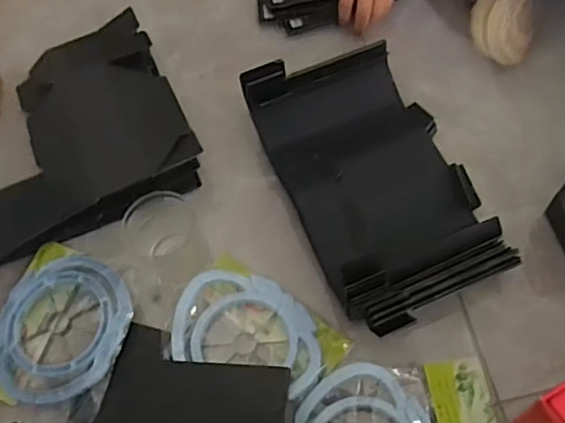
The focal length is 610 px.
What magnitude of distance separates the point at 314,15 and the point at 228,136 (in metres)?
0.222

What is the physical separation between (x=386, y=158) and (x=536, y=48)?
1.017 feet

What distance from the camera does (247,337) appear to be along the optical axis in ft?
2.200

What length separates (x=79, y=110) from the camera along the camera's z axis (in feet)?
2.525

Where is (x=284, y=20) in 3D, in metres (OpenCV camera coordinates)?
(0.002, -0.270, 0.872)

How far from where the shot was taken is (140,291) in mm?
672

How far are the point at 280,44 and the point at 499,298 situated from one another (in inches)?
17.50

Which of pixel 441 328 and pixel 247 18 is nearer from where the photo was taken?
pixel 441 328

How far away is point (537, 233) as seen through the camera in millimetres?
718

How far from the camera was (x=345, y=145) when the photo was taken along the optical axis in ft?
2.389

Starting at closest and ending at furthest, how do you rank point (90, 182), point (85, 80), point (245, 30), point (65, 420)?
point (65, 420) → point (90, 182) → point (85, 80) → point (245, 30)

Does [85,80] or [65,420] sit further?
[85,80]

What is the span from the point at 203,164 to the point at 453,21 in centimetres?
42.6

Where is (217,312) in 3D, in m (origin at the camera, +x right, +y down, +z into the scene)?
(-0.072, 0.112, 0.679)

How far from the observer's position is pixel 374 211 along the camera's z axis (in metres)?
0.677

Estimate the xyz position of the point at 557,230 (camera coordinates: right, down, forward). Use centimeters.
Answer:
(31.4, 2.2, 69.4)

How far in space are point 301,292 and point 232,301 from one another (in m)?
0.081

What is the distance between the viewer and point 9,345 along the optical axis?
66.6 centimetres

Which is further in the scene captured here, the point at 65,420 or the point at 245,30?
the point at 245,30

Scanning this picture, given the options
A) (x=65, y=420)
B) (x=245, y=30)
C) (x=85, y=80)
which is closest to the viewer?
(x=65, y=420)

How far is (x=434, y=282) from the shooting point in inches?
24.56

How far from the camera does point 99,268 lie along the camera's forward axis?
0.715 meters

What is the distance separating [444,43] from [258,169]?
33.5 centimetres
